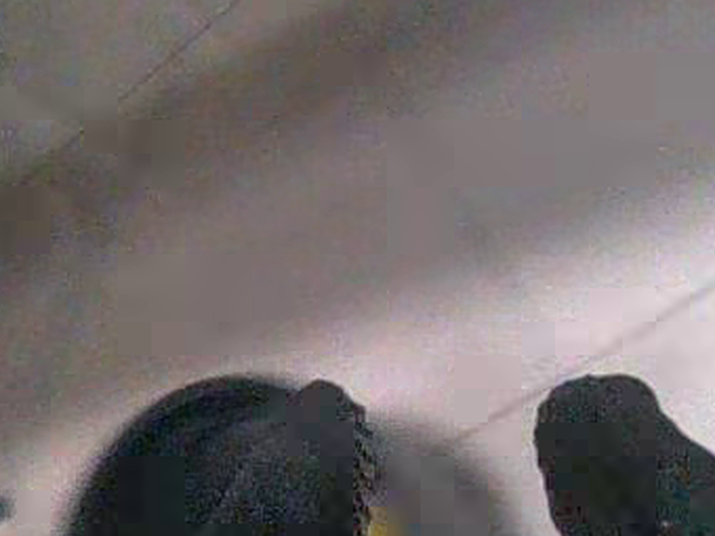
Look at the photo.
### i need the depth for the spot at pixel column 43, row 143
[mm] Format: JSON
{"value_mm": 1011}

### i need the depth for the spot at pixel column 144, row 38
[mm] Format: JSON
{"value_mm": 986}

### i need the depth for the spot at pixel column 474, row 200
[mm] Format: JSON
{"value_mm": 755}

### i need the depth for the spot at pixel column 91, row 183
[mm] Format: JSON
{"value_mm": 959}

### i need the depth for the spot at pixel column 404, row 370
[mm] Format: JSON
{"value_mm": 728}

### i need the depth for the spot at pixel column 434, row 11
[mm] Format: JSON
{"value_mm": 851}

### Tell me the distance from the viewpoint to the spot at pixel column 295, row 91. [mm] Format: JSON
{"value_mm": 883}

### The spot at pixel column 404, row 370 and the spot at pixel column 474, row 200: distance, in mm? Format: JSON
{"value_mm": 162}

